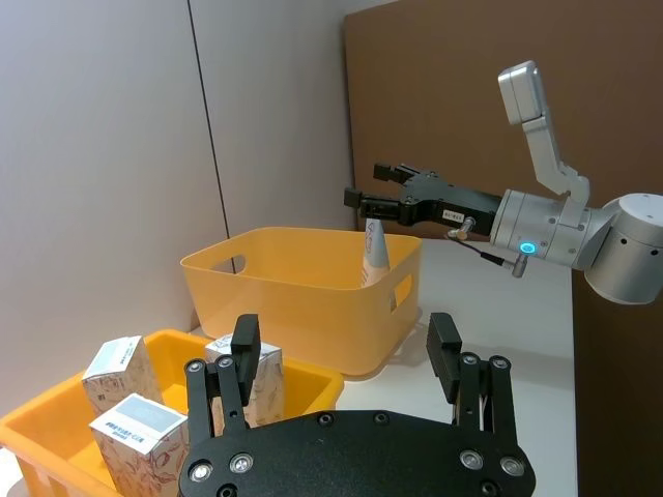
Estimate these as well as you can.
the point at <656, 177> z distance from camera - 67.6 centimeters
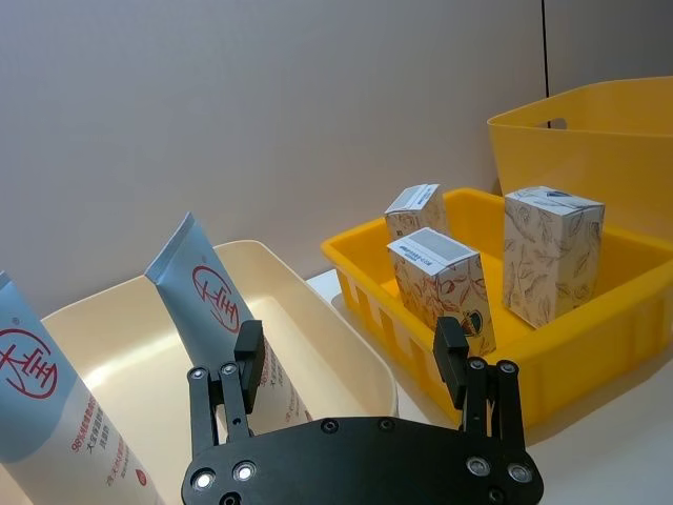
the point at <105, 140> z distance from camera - 39.3 centimeters
